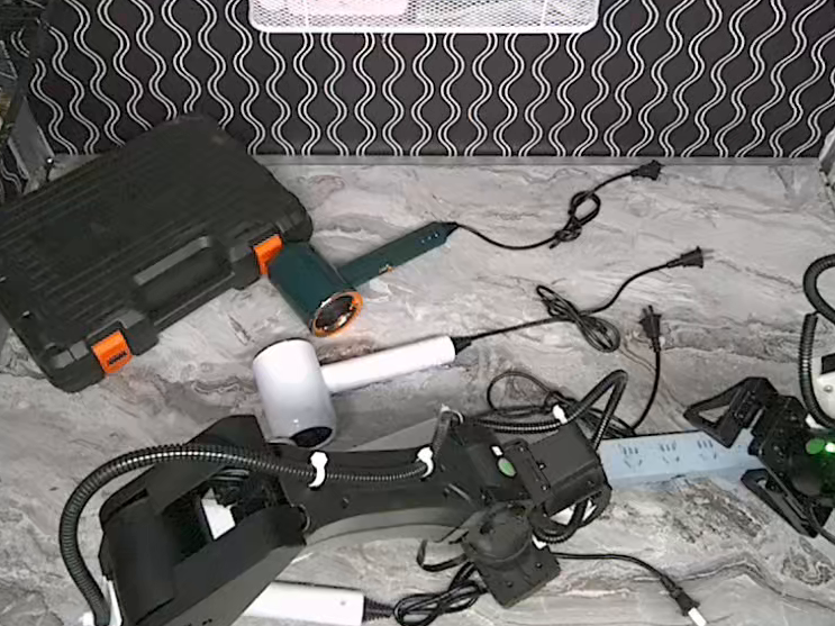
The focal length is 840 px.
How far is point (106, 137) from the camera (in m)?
1.25
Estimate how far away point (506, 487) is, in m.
0.62
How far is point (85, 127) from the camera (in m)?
1.23
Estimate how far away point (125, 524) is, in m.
0.51
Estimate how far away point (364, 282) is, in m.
1.08
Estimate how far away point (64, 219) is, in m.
1.07
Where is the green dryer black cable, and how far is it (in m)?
(584, 206), 1.174 m
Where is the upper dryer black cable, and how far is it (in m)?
(591, 323), 1.037 m
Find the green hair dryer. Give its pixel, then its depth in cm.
(326, 293), 99.4 cm
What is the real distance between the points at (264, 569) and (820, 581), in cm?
66.2
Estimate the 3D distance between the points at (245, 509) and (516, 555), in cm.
31.4
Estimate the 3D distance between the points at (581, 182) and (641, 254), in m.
0.15
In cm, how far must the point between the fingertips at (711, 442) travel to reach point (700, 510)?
14.4
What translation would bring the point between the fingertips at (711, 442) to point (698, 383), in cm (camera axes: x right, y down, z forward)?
6.1, -2.3, 20.2
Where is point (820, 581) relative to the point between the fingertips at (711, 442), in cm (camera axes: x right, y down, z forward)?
13.4, 15.6, 5.9
